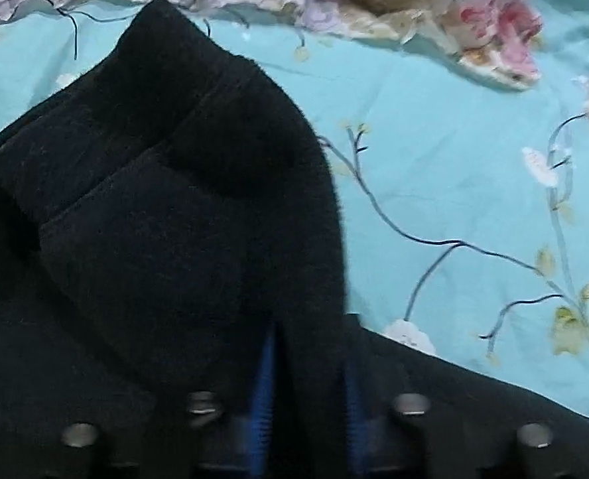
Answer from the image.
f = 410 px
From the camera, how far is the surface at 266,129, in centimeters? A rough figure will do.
12 centimeters
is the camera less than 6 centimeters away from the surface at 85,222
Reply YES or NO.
NO
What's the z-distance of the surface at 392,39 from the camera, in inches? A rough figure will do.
10 inches
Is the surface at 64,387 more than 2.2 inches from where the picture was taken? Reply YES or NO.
YES
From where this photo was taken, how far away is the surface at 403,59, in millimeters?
246 millimeters
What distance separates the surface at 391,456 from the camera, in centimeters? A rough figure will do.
7 centimeters
